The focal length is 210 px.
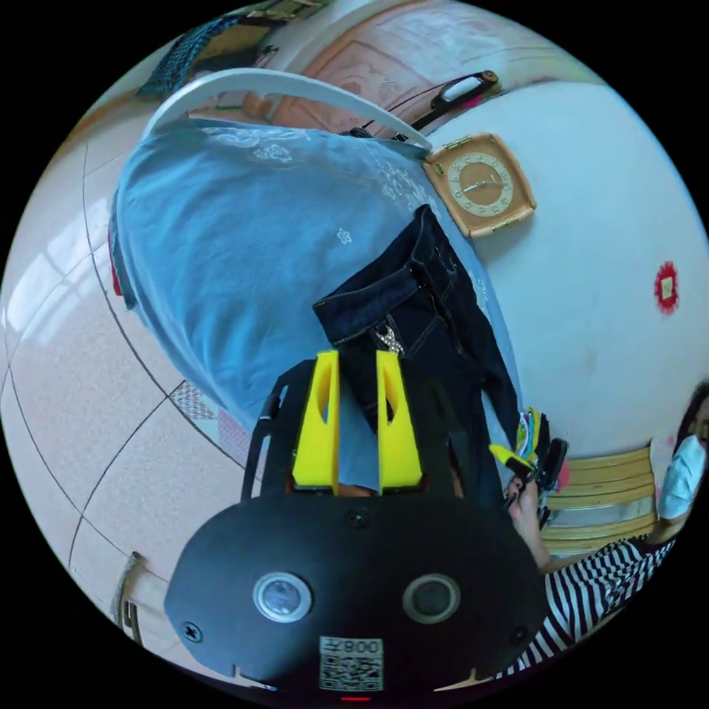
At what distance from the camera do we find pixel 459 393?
0.41 metres

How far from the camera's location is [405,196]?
445 mm

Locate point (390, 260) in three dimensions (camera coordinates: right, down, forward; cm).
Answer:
(5.4, -16.1, 30.8)

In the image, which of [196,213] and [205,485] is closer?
[196,213]

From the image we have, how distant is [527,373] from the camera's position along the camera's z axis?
1.10 metres

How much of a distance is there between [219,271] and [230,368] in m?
0.09

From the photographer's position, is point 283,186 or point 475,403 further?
point 475,403

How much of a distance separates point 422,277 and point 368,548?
1.259 ft

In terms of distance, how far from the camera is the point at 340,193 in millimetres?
277

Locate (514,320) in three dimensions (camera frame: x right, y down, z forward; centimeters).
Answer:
(89.8, -22.9, 97.2)

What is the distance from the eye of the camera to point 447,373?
38.3 centimetres

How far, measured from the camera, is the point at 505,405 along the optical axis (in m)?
0.79

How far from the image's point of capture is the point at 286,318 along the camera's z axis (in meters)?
0.19

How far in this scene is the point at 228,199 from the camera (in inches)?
6.09

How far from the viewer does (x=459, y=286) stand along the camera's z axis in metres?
0.52

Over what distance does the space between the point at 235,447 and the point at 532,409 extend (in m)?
1.71

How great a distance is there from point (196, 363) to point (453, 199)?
102.7cm

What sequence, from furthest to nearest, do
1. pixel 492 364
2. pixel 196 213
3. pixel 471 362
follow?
pixel 492 364, pixel 471 362, pixel 196 213

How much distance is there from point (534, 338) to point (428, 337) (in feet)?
3.58

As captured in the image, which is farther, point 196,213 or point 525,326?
point 525,326

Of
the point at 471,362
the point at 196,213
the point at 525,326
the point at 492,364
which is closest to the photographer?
the point at 196,213

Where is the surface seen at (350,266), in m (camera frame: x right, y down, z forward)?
(-0.009, -0.128, 0.264)

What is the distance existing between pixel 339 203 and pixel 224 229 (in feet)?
0.64
